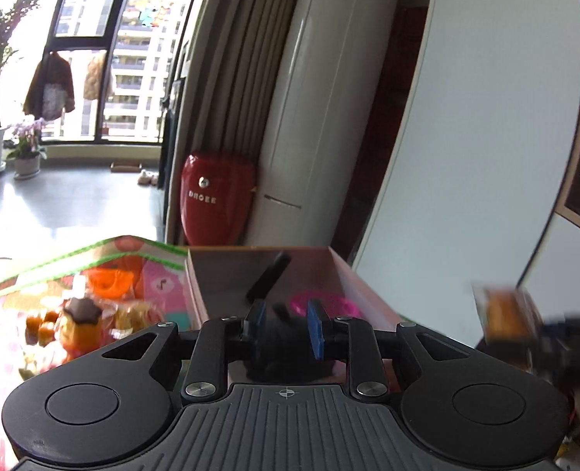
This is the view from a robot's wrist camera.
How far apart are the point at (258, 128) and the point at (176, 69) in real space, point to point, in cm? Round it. 180 centimetres.
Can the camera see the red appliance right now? Yes.
